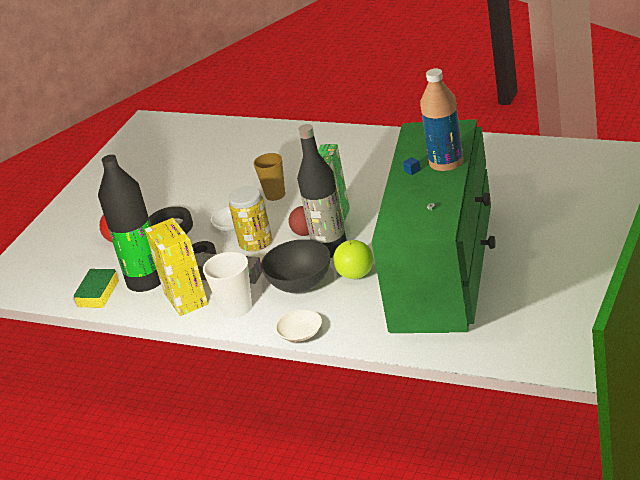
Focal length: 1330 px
What distance separates the bottle at [441, 124] from the camera?
256 cm

What distance separates the cup at [229, 283] from the camera?
265 cm

What depth does the camera see the bowl at [296, 265] at?
281 cm

Is the surface at [290, 152] at less than 700 cm from the camera? True or false?
true

I'm wondering how far the bowl at [296, 265] is from the surface at [20, 471].
148 cm

600 cm: is the surface at [316, 218] farther than that from the camera? True or false?
false

How far from the cup at [229, 283] is the surface at [290, 152]?
65 cm

Quick sanity check: the surface at [315, 269] more than 100 cm out from the camera? True or false?
true

